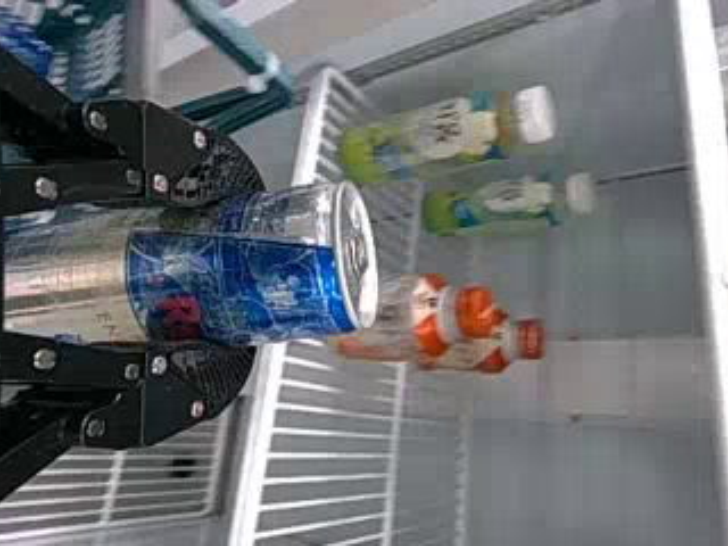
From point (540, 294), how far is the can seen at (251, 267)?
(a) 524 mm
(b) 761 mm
a
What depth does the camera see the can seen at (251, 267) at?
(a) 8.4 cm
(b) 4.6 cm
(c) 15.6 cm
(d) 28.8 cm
c
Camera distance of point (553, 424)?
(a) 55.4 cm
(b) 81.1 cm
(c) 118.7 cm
a
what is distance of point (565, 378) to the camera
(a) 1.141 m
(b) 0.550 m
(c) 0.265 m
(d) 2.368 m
b
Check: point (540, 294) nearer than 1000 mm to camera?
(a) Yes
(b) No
a
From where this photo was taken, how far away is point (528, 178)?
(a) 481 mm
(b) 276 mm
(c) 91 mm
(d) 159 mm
a
